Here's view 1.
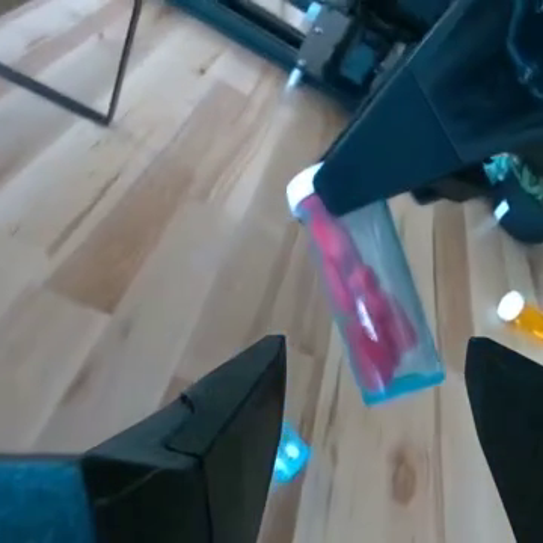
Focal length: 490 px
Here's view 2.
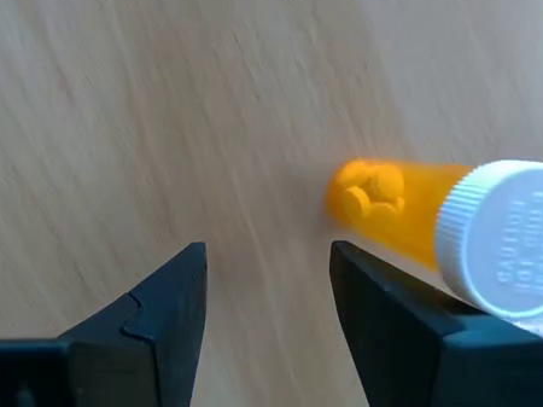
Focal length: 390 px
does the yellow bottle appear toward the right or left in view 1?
right
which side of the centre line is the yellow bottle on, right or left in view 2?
right
